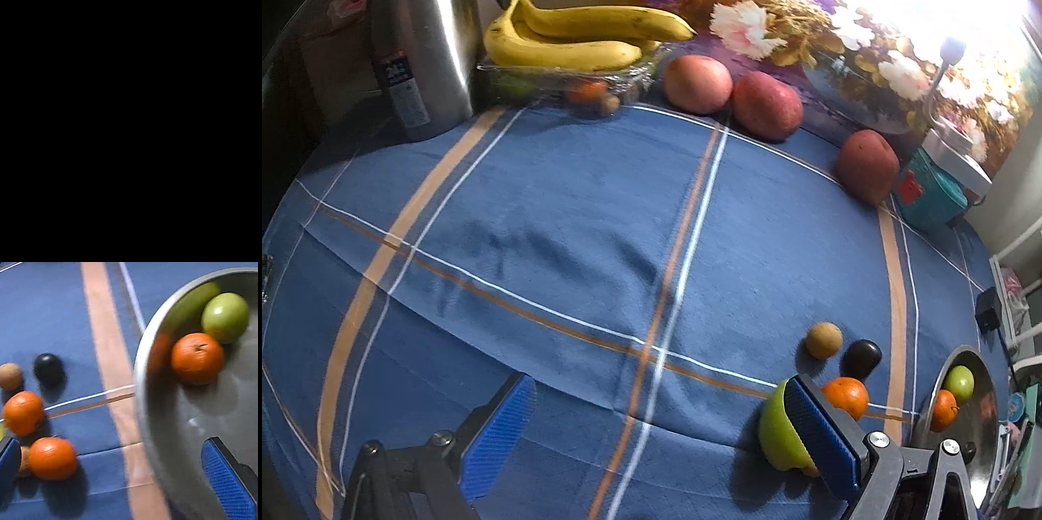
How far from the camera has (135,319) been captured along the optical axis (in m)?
0.216

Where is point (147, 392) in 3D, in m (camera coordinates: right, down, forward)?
(0.013, 0.001, 0.163)

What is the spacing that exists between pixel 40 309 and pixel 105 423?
0.145 metres

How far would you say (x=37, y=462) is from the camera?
0.156 metres

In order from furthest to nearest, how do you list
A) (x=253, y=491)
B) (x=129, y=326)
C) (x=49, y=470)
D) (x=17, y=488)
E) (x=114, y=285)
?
(x=114, y=285) > (x=129, y=326) > (x=17, y=488) > (x=49, y=470) > (x=253, y=491)

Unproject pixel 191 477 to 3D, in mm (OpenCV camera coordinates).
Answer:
(44, 61, 157)

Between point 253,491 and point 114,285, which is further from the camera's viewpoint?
point 114,285

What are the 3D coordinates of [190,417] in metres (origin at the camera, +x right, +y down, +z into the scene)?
(0.047, 0.021, 0.181)

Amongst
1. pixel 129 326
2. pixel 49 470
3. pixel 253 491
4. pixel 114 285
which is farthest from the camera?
pixel 114 285

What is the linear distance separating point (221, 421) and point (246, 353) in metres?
0.066

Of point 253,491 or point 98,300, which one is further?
point 98,300

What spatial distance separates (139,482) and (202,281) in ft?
0.560

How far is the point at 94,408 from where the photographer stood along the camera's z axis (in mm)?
193

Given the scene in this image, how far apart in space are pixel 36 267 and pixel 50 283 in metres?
0.048

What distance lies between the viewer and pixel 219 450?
9.9 centimetres

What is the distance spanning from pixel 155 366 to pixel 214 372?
0.143 feet

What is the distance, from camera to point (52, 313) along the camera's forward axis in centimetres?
23.2

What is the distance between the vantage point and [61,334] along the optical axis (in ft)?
0.725

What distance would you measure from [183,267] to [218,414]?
0.533ft

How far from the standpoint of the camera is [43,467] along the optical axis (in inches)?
6.11

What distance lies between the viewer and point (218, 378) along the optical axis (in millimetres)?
189

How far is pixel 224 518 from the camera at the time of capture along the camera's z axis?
0.435 feet

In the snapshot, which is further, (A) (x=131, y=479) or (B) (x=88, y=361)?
(B) (x=88, y=361)
